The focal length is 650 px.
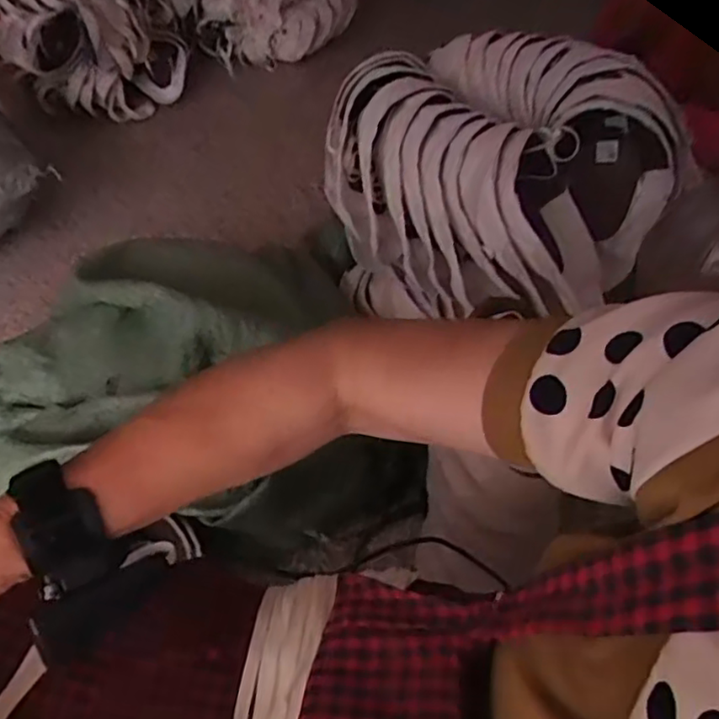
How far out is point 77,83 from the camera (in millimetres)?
1508

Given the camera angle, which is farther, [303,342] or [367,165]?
[367,165]

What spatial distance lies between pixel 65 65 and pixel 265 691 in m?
1.537

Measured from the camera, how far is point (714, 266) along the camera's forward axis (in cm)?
76.0

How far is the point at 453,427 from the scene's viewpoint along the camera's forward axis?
0.312 meters

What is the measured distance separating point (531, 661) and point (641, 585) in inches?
2.58

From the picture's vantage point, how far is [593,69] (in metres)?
0.812

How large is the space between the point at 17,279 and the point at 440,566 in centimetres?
101.6

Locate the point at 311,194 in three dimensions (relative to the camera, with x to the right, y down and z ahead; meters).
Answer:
(-0.102, -0.347, 1.363)

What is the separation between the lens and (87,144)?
154.6cm

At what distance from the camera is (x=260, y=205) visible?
1.306 metres

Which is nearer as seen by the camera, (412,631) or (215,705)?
(412,631)

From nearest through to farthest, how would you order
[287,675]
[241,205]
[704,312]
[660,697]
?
1. [660,697]
2. [704,312]
3. [287,675]
4. [241,205]

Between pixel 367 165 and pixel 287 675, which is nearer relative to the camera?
pixel 287 675

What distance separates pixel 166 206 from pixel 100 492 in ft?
3.935

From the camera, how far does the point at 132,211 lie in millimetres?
1387

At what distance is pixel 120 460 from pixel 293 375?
93 millimetres

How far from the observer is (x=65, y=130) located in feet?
4.997

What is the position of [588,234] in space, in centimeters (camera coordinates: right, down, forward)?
(29.8, -16.3, 84.8)

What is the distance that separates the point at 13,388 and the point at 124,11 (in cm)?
97.5

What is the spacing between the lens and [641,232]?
85.5 centimetres

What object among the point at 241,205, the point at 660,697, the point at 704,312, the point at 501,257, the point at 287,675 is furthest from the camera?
the point at 241,205

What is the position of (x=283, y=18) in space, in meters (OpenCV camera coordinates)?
(-0.193, -0.867, 1.649)
